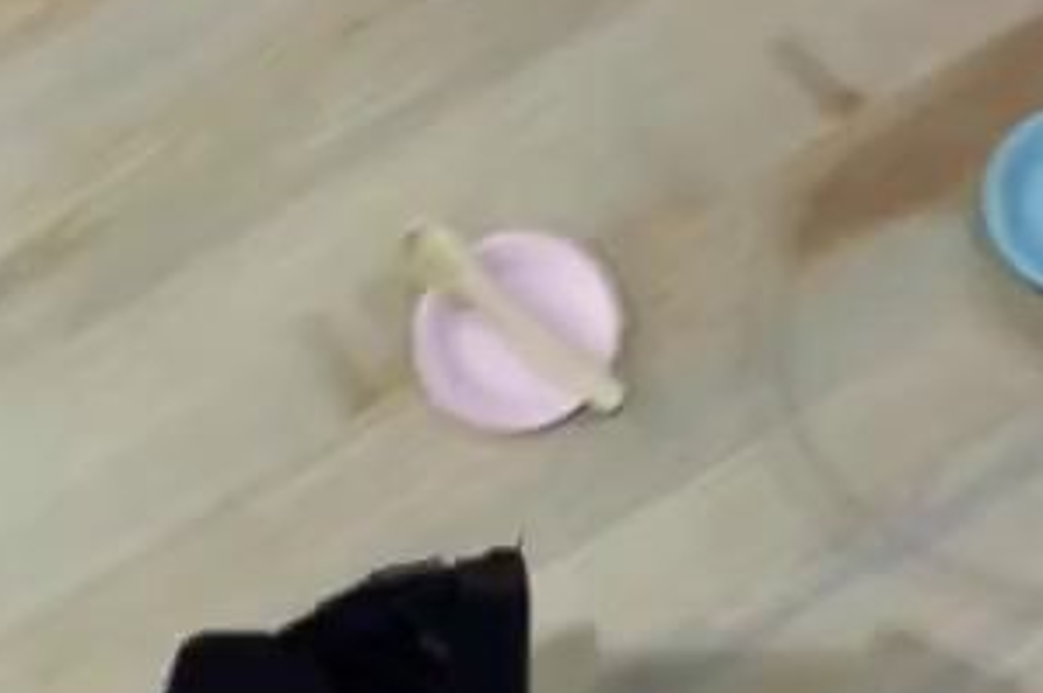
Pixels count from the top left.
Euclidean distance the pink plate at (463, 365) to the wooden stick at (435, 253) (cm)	4.9
